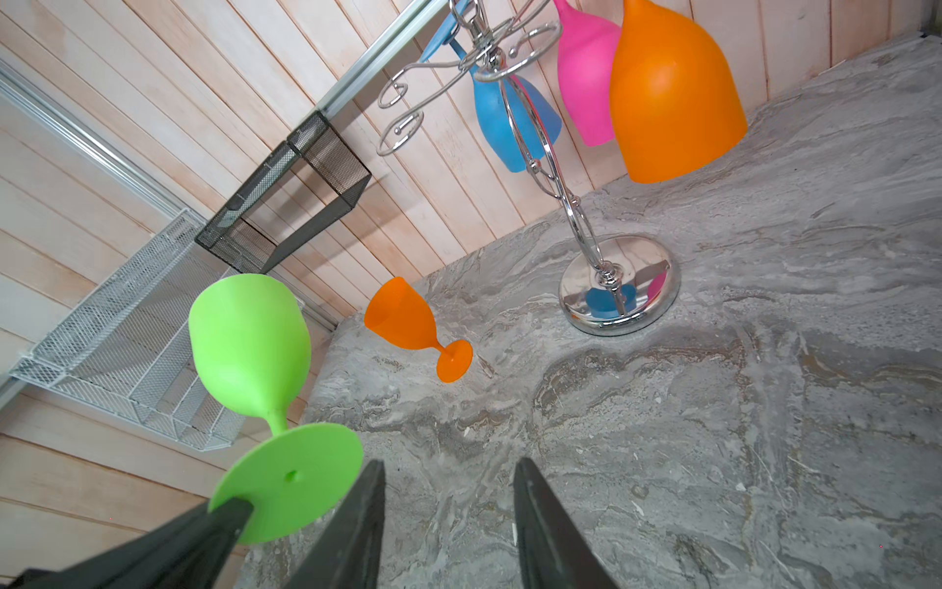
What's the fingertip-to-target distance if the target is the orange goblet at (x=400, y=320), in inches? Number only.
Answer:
14.1
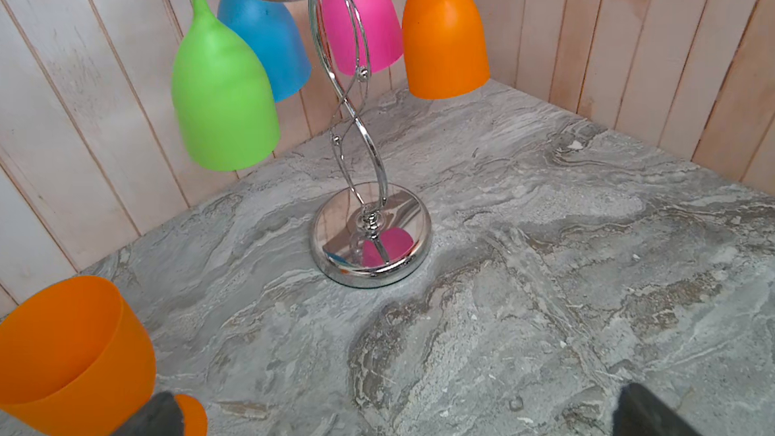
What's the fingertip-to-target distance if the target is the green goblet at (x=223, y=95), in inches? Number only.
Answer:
11.6
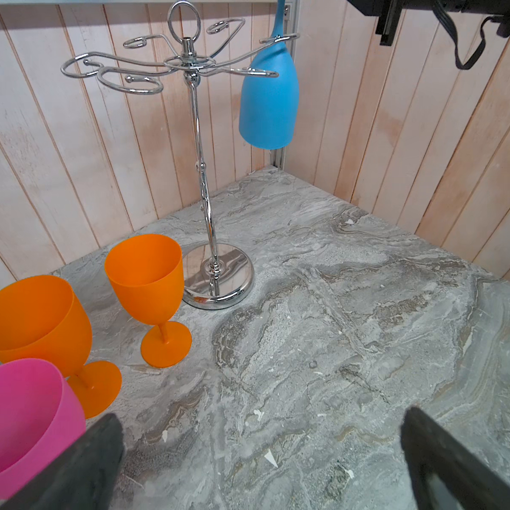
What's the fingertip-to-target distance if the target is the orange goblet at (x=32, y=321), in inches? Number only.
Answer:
13.0
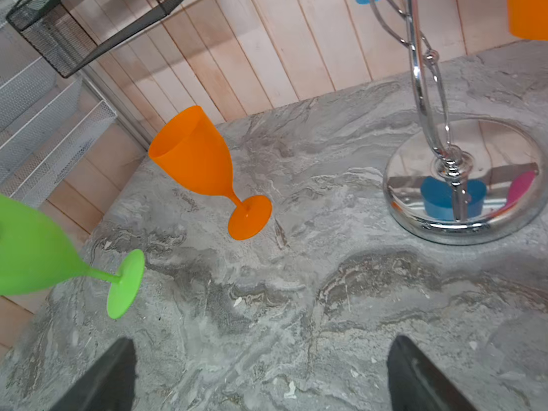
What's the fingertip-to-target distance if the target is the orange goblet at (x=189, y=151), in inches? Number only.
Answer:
11.8
